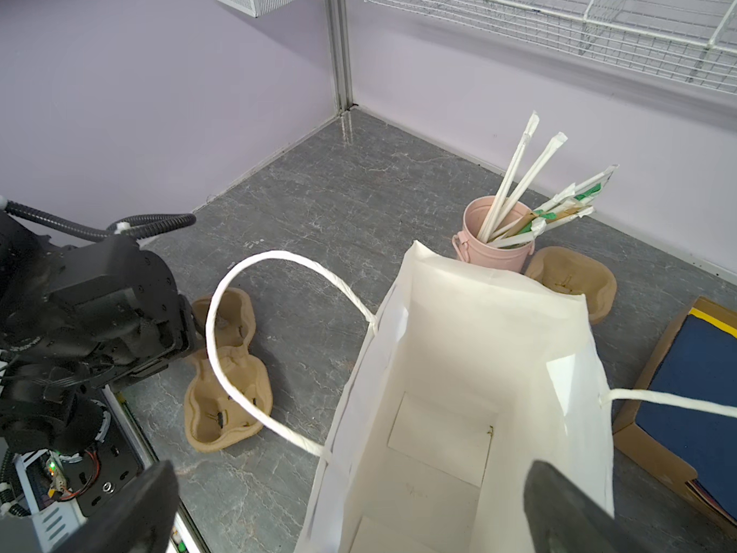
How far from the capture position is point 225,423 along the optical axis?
442 millimetres

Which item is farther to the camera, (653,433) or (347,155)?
(347,155)

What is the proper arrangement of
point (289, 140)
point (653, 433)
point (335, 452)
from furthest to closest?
point (289, 140), point (653, 433), point (335, 452)

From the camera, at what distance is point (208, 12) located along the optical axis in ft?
1.994

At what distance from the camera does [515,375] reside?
1.061ft

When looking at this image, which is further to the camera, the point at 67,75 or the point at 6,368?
the point at 67,75

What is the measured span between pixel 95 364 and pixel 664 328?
0.675 meters

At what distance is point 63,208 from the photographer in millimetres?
586

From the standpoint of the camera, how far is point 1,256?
0.237m

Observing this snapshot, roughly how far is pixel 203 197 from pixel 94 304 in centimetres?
57.1

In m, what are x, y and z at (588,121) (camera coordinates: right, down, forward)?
(0.347, -0.231, 0.597)

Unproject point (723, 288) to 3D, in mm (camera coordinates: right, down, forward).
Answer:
(503, 16, 546)

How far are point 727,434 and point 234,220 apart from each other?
740 millimetres

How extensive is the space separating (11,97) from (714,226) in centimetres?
101.5

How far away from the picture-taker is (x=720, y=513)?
36.4 cm

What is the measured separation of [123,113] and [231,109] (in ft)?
0.670

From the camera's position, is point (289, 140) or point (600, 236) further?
point (289, 140)

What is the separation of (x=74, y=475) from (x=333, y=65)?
871 mm

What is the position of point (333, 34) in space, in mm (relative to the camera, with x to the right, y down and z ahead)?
(-81, -510, 813)

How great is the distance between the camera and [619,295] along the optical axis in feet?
1.791

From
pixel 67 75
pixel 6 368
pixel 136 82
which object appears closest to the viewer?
pixel 6 368

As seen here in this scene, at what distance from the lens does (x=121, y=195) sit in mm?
646

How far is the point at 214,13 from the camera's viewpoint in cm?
61.6
